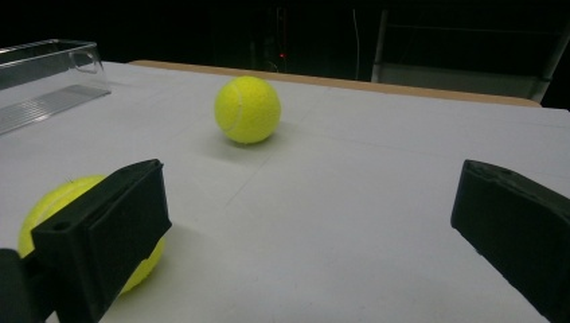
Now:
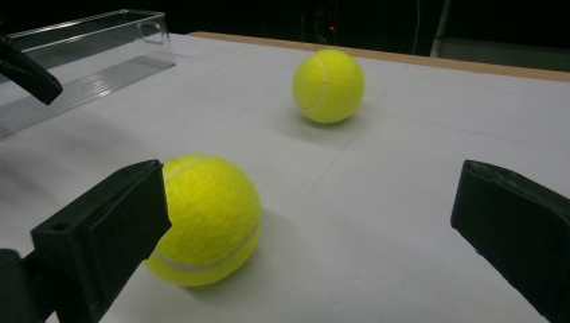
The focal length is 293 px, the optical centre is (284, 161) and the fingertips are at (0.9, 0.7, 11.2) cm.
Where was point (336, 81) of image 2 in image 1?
[250, 104]
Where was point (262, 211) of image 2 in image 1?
[176, 228]
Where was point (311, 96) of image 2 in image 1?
[229, 118]
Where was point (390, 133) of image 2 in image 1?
[307, 150]
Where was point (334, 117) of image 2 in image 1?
[253, 137]
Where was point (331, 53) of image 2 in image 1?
[246, 79]
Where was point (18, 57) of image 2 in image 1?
out of view
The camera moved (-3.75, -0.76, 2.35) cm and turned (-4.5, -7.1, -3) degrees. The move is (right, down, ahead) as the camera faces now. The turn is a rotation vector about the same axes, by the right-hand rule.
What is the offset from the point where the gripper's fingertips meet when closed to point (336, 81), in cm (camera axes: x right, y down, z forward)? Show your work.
In image 1: (250, 104)
Lens distortion: small
Without the rotation = (250, 104) rotated by (4.5, 7.1, 3) degrees = (290, 79)
Shift in x = 290 − 336 = -46 px
Pixels from centre = 290 − 284 = 6 px
Depth = (focal length × move right − pixels from centre × move ahead) ÷ shift = (293 × (-3.75) − 6 × 2.35) ÷ (-46) = (-1098.75 − 14.1) ÷ (-46) = -1112.85 ÷ (-46) = 24.2 cm
Right of the camera = (x − centre x) × depth ÷ focal length = (336 − 284) × 24.2 ÷ 293 = 4.3 cm
Down from the camera = (y − centre y) × depth ÷ focal length = (81 − 161) × 24.2 ÷ 293 = -6.6 cm
From the fingertips = (right, down, depth) − fingertips = (4.3, -6.6, 24.2) − (0.9, 0.7, 11.2) = (3.4, -7.3, 13.0) cm
Between the fingers? no
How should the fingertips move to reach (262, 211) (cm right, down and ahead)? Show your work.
In image 1: (176, 228)
Lens distortion: small
Without the rotation = (176, 228) rotated by (4.5, 7.1, 3) degrees = (214, 198)
Shift in x = 214 − 262 = -48 px
Pixels from centre = 214 − 284 = -70 px
Depth = (focal length × move right − pixels from centre × move ahead) ÷ shift = (293 × (-3.75) − (-70) × 2.35) ÷ (-48) = (-1098.75 − (-164.5)) ÷ (-48) = -934.25 ÷ (-48) = 19.5 cm
Right of the camera = (x − centre x) × depth ÷ focal length = (262 − 284) × 19.5 ÷ 293 = -1.5 cm
Down from the camera = (y − centre y) × depth ÷ focal length = (211 − 161) × 19.5 ÷ 293 = 3.3 cm
From the fingertips = (right, down, depth) − fingertips = (-1.5, 3.3, 19.5) − (0.9, 0.7, 11.2) = (-2.4, 2.6, 8.3) cm
Between the fingers? no
